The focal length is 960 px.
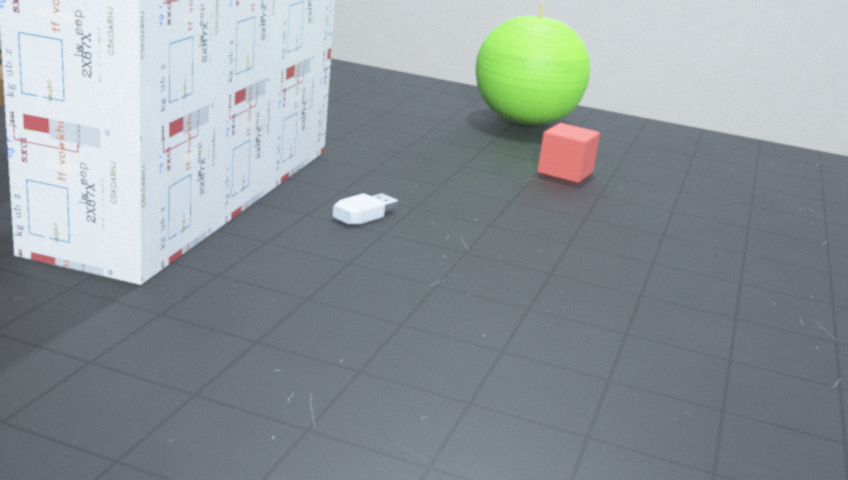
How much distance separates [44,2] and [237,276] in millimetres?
132

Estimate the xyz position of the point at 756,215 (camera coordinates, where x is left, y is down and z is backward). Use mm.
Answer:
(-193, -14, -556)

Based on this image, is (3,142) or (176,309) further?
(3,142)

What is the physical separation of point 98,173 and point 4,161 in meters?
0.160

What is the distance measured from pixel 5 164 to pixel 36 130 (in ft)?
0.461

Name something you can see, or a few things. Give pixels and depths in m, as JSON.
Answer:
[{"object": "cube", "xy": [568, 152], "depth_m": 0.572}]

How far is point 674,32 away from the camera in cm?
280.0

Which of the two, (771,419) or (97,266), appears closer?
(771,419)

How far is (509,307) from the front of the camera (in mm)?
410

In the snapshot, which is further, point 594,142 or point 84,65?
point 594,142

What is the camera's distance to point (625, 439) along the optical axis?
0.325m

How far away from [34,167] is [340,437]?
0.579ft

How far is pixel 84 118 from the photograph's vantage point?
371mm

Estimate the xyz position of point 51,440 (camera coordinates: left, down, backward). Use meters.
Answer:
(0.113, 0.061, -0.291)

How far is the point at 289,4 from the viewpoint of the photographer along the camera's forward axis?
0.482 m

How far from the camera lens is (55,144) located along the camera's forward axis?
37.9 centimetres

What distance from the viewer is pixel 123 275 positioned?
392 millimetres

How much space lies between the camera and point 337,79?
0.751 meters
